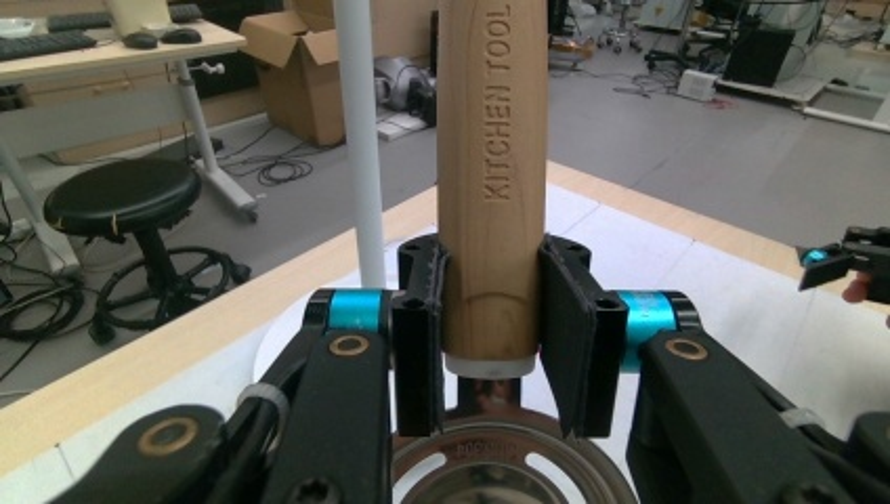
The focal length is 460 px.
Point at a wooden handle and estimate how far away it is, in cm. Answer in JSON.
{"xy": [492, 30], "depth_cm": 9.2}
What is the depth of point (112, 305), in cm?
118.1
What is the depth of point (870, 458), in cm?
5.3
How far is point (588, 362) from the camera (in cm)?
7.6
